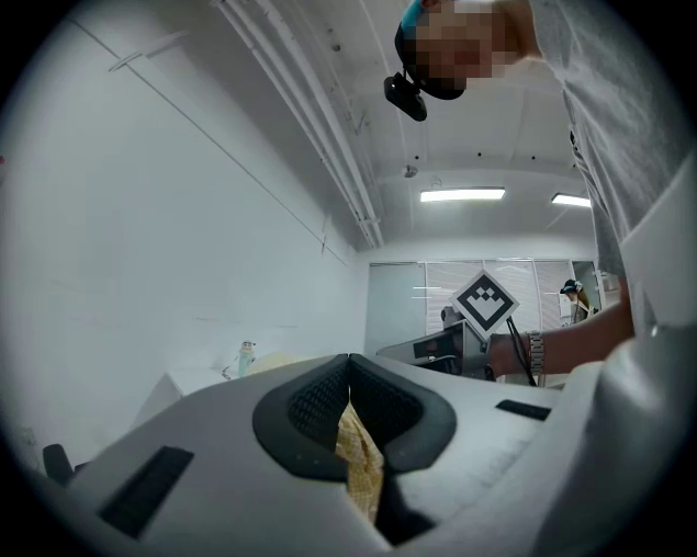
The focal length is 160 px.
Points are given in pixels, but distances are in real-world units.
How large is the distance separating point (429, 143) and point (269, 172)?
2.396 meters

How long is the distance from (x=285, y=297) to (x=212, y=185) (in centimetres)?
108.2

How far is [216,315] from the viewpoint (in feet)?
2.839

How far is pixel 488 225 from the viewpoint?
2.677 meters

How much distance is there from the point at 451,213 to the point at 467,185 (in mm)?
734

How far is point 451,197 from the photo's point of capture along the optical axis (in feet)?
6.302

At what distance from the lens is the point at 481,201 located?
256.2 centimetres

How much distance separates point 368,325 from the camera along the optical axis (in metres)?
3.071

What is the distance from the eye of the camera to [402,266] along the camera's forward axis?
3.141 m

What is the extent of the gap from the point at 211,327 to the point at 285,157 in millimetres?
1713

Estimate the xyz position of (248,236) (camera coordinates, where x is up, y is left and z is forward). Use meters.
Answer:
(0.316, 0.750, 1.111)

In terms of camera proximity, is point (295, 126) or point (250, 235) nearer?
point (250, 235)

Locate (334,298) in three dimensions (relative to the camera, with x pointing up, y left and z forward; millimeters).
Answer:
(-301, 211, 2420)

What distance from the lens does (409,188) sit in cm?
204.0

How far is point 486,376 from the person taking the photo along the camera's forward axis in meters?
0.155

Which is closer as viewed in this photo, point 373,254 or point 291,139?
point 291,139

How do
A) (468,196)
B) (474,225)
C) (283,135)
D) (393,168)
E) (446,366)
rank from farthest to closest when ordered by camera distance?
1. (474,225)
2. (393,168)
3. (468,196)
4. (283,135)
5. (446,366)

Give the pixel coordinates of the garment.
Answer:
[359, 463]
